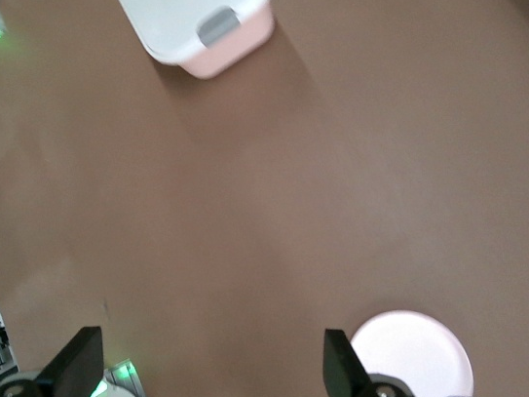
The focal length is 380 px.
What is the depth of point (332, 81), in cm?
68.5
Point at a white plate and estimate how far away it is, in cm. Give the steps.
Position in the image: (407, 345)
Edge pixels: (404, 380), (437, 322)
Size in pixels = sqrt((437 - 404)**2 + (380 - 322)**2) = 67 px
Physical size ~ 10.9 cm
Depth = focal length * physical size / size in pixels = 380 * 10.9 / 67 = 61.8 cm
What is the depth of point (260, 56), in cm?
72.8
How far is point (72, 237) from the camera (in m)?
0.810
